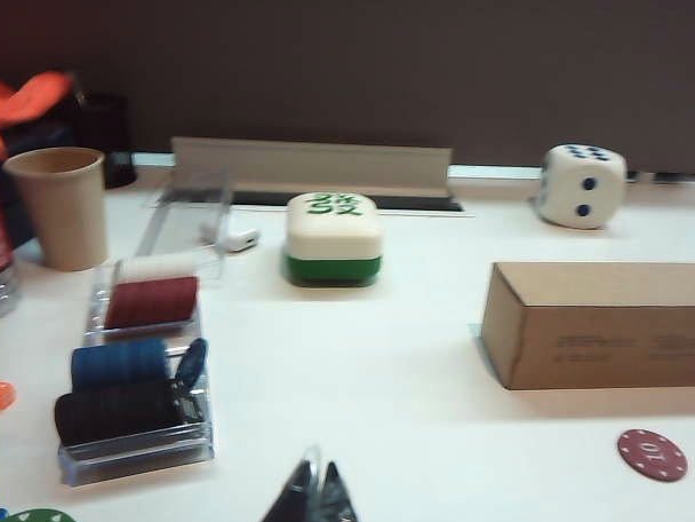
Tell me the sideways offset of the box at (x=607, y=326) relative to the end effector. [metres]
It's 0.164 m right.
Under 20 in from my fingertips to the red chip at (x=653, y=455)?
yes
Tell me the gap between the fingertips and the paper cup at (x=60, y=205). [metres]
About 0.421 m.
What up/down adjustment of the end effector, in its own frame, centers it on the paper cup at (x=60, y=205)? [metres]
It's 0.077 m down in the gripper's frame.
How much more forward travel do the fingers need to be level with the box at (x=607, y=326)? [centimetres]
Something like 21.8 cm.
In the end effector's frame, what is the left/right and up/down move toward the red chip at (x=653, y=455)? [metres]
The gripper should go 0.178 m right and 0.164 m down.
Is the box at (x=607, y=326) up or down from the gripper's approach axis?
To aim directly at the box at (x=607, y=326), the end effector must shift, in its own frame, down.
